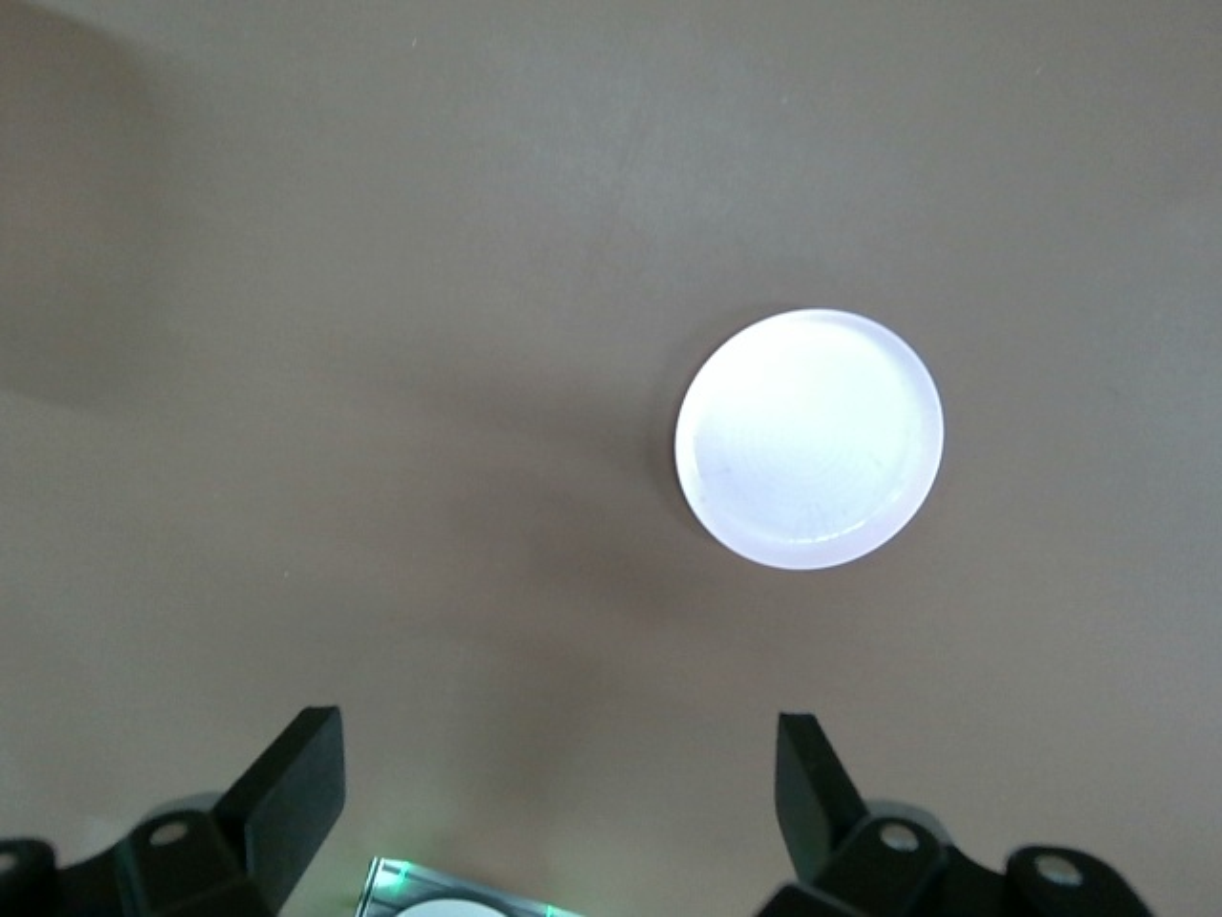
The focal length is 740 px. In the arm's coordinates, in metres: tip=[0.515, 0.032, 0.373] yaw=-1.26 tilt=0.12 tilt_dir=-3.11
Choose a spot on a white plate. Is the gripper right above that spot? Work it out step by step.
White plate: pixel (808, 434)
Spot straight below the gripper: (612, 425)
Offset right in the image ≈ 0.140 m
Offset up in the image ≈ -0.007 m
Image right, in the arm's axes = (cos(yaw), sin(yaw)) = (cos(-1.26), sin(-1.26)) = (0.306, -0.952)
Image up, in the arm's axes = (-sin(yaw), cos(yaw)) = (0.952, 0.306)
Move = offset right × image right + offset up × image up = 0.140 × (0.306, -0.952) + (-0.007) × (0.952, 0.306) = (0.036, -0.135) m
Target = tip + move = (0.515, 0.032) + (0.036, -0.135) = (0.551, -0.103) m
Distance to move = √(0.036² + (-0.135)²) = 0.140 m
Lined up (within 0.02 m)? 0.140 ≥ 0.02, so no
